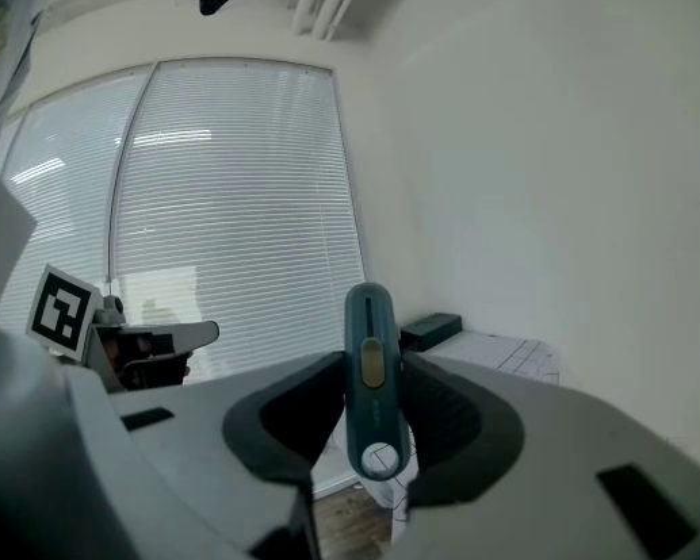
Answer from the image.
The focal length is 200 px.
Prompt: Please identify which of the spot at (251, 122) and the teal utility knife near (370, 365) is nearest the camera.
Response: The teal utility knife near (370, 365)

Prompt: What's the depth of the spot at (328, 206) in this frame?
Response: 34.9 in

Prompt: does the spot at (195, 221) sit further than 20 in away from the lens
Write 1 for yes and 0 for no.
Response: 1

